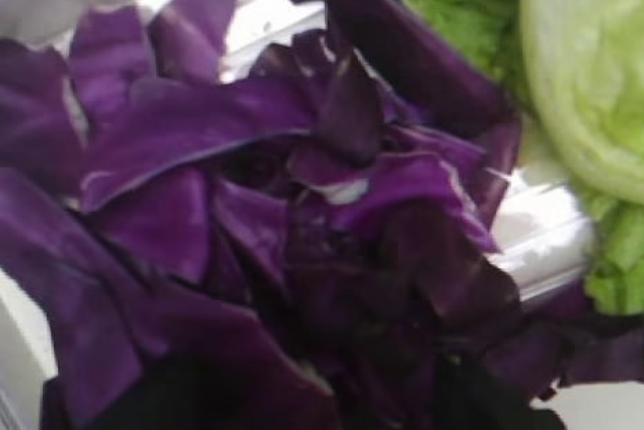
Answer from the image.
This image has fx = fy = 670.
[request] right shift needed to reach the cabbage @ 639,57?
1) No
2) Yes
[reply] 2) Yes
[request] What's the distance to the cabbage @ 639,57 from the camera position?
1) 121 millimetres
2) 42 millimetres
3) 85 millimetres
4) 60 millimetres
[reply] 1) 121 millimetres
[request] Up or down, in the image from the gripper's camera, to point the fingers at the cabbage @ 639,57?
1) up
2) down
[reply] 1) up
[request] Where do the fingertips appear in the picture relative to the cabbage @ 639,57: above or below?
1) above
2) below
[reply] 2) below
